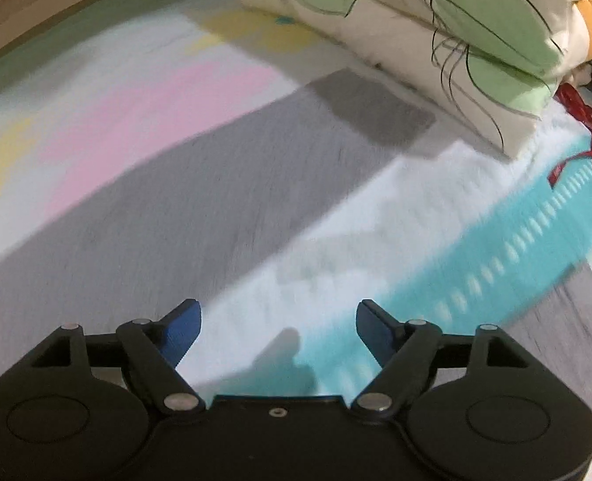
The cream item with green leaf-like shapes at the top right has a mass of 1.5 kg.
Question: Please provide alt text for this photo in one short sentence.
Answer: A black gripper extends over colorful fabric with grey, white, turquoise and pink areas.

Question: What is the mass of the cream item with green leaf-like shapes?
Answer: 1.5 kg

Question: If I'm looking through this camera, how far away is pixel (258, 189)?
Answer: 25.6 centimetres.

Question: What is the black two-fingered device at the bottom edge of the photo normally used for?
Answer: Grasping and holding objects

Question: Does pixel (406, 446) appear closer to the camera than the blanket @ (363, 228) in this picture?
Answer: Yes.

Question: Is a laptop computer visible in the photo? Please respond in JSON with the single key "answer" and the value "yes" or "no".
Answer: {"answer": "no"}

